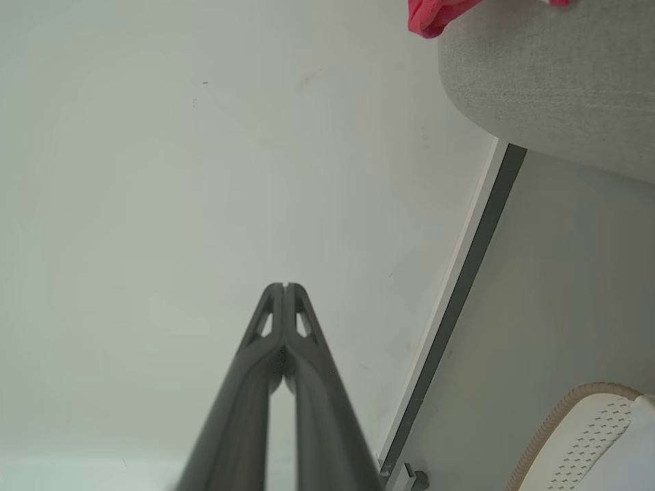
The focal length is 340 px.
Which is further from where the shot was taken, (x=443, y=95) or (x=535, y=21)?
(x=443, y=95)

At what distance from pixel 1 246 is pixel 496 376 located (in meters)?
1.02

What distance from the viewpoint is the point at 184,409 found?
80.9 cm

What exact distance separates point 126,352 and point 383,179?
2.259ft

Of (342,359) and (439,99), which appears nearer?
(439,99)

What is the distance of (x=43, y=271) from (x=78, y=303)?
93 millimetres

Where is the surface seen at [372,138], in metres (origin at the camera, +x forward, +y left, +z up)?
(0.619, -0.073, 0.190)

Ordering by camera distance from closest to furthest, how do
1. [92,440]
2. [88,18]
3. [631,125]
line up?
[631,125], [88,18], [92,440]

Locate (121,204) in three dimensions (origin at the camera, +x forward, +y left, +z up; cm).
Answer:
(58.2, 38.7, 7.8)

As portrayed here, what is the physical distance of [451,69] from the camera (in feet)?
1.10

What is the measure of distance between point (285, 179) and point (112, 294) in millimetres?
440

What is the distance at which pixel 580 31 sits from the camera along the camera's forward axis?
0.19 metres

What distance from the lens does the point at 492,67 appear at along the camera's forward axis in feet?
0.90

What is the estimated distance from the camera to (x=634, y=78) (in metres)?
0.17

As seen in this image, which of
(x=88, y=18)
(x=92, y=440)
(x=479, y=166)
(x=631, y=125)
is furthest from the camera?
(x=92, y=440)

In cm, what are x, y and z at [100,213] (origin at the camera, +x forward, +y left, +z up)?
(57.9, 42.9, 6.3)

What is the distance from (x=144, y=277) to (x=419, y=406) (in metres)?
0.80

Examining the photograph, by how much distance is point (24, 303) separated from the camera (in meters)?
0.62

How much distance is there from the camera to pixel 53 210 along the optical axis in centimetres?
56.0

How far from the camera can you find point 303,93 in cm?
57.0

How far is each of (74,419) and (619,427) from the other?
111.2 centimetres

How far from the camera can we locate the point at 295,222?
656mm

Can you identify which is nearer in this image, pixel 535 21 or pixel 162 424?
pixel 535 21
